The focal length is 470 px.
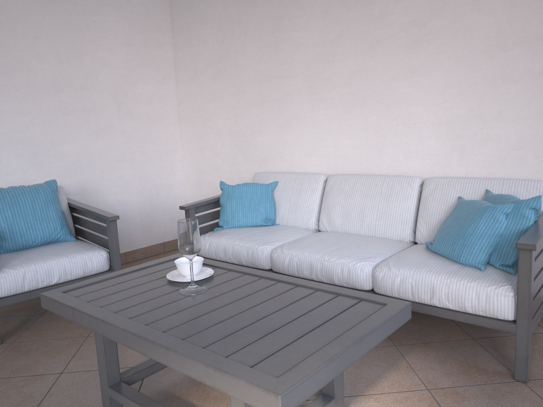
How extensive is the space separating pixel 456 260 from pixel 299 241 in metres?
0.93

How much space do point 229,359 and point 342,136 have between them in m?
2.24

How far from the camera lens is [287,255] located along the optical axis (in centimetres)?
268

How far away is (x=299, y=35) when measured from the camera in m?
3.36

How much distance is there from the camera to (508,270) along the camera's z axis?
81.4 inches

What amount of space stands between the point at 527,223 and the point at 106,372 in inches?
74.0

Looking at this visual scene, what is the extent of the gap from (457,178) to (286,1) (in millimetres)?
1796

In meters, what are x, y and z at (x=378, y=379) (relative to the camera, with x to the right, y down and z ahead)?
(0.46, 0.76, 2.02)

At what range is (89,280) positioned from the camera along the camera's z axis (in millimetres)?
2036

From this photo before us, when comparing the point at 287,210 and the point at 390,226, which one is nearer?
the point at 390,226

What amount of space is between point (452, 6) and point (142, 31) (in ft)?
8.36

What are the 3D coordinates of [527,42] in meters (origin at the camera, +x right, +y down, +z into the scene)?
(1.33, -0.84, 2.45)

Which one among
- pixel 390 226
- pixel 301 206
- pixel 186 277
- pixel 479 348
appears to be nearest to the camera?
pixel 186 277

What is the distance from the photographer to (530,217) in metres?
2.08

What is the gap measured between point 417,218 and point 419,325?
61cm

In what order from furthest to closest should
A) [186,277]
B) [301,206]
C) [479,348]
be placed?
[301,206] > [479,348] > [186,277]

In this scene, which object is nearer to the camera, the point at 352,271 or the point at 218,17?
the point at 352,271

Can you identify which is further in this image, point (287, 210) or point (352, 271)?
point (287, 210)

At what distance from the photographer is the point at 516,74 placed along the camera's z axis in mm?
2507

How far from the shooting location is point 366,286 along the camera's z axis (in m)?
2.38

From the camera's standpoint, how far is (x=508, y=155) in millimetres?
2589

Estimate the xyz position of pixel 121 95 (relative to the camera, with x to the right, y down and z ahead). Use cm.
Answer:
(-125, -90, 390)

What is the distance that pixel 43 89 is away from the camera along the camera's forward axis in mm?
3426
